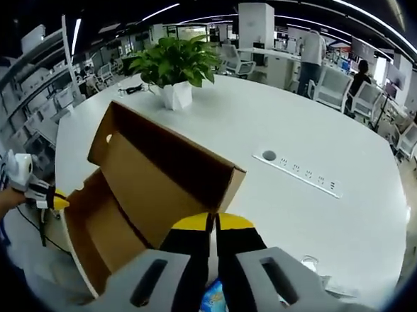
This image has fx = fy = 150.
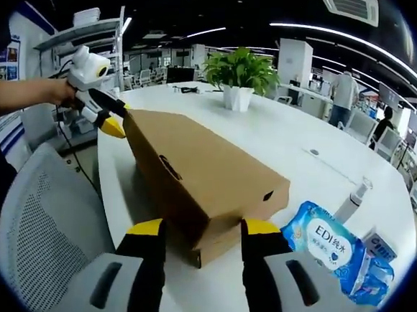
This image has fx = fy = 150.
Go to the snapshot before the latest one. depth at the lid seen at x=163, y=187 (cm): 19
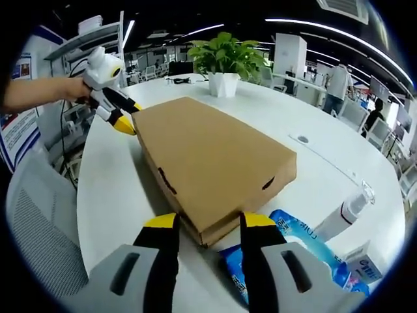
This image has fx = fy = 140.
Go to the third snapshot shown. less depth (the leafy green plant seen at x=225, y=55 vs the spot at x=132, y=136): spot at x=132, y=136
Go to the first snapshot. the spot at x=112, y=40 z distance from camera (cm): 395
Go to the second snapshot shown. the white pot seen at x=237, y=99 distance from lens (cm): 70
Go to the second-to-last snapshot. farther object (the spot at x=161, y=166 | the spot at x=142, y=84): spot at x=142, y=84
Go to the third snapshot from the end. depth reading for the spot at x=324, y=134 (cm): 45
